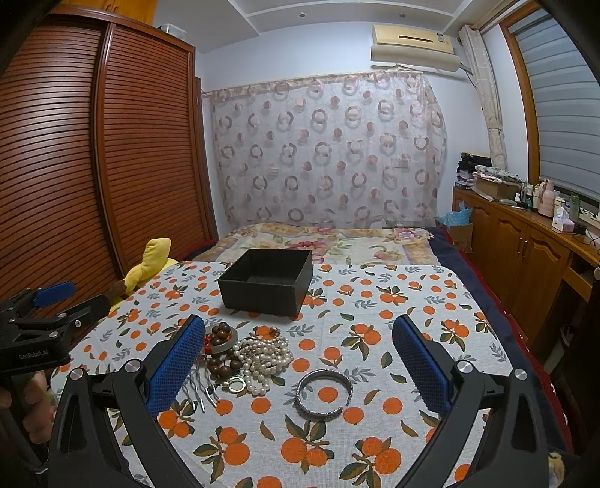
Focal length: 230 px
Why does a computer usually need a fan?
The fan moves air to carry heat away from parts such as the processor so they don't overheat.
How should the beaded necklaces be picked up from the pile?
Lift them gently and slowly so the strands don't snag or break.
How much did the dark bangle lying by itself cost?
I can't tell what it cost from the photo.
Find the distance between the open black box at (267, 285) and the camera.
Somewhere near 12.9 inches.
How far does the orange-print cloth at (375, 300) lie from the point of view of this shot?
Estimated at 14.1 inches.
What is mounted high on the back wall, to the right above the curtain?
An air conditioner
